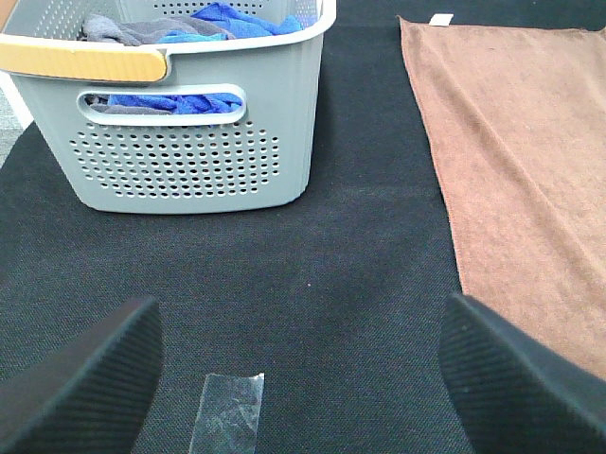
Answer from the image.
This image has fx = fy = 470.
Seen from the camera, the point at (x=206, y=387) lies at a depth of 33.6 centimeters.
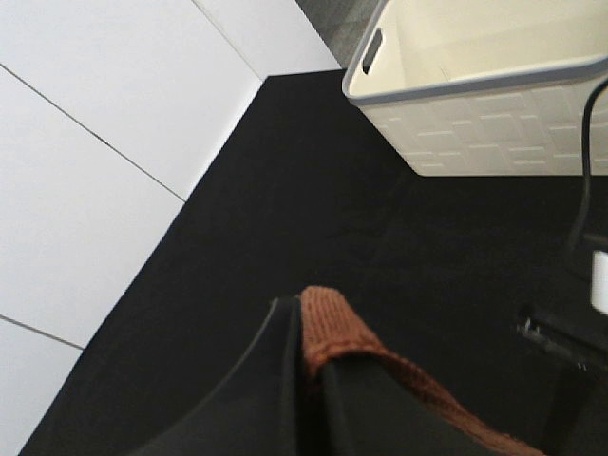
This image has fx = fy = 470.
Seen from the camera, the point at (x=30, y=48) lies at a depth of 90.7 centimeters.
